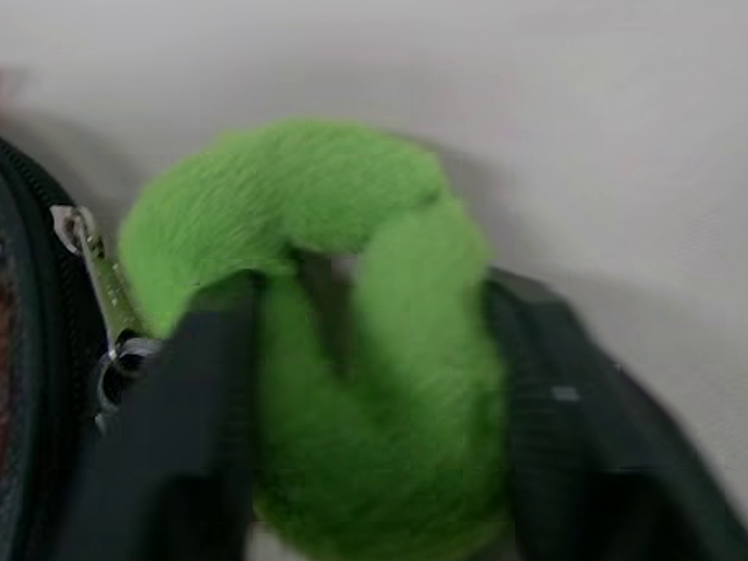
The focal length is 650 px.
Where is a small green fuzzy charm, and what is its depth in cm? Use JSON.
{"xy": [379, 479], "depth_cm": 7.7}
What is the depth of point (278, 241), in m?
0.098
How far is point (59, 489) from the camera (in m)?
0.096
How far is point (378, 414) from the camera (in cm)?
8.1
